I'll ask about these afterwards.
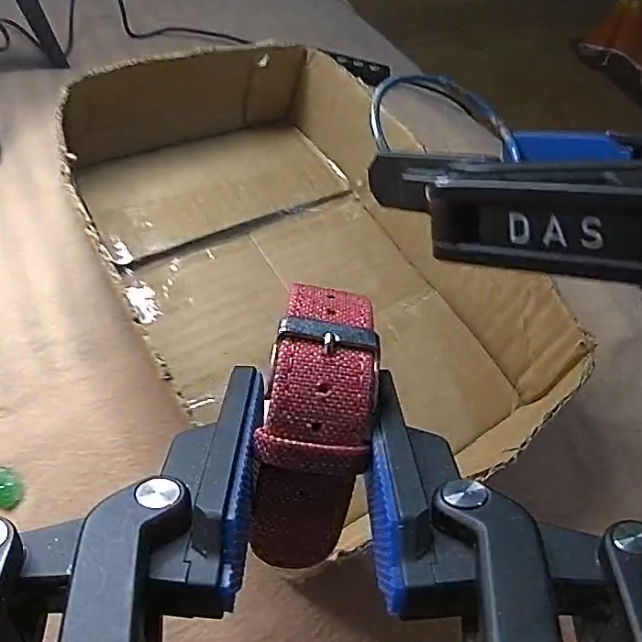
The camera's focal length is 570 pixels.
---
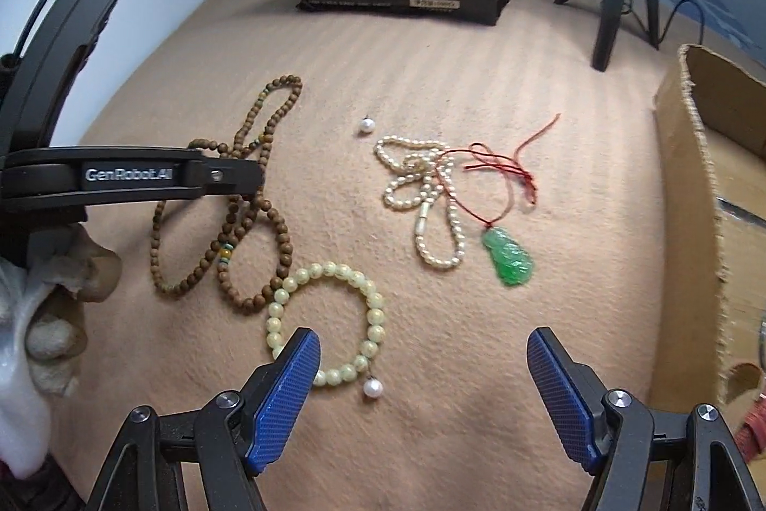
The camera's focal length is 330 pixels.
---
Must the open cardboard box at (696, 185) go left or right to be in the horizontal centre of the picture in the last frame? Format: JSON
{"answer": "left"}
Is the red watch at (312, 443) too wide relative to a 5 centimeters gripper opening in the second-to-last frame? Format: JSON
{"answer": false}
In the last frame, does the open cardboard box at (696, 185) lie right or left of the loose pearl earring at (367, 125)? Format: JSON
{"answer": "right"}
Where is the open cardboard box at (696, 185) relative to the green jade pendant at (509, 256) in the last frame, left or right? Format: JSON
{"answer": "right"}
